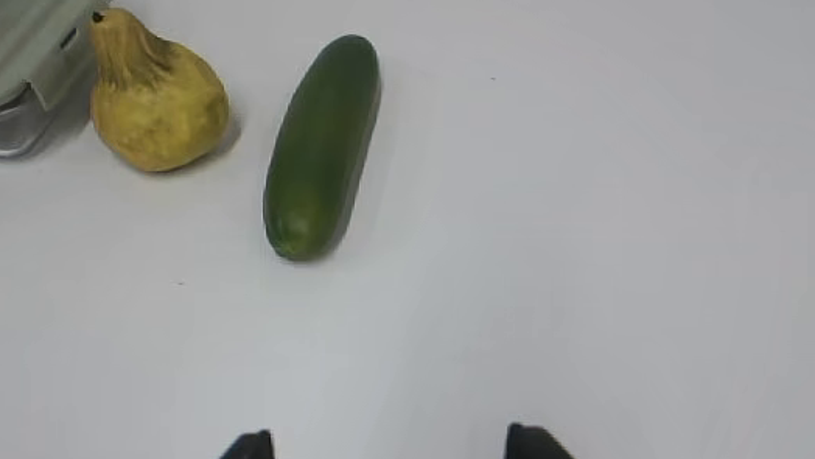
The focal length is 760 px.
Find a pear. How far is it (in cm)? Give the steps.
Position in the image: (160, 98)
Edge pixels: (112, 149), (178, 43)
Size in the image = sqrt((178 - 112)^2 + (149 - 43)^2) = 125 px
True size ≈ 6.8 cm
Depth = focal length * true size / size in the image = 760 * 6.8 / 125 = 41.3 cm
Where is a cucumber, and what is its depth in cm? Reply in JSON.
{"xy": [322, 142], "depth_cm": 41.5}
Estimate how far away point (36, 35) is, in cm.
42.0
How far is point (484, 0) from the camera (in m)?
0.567
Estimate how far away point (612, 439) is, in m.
0.368
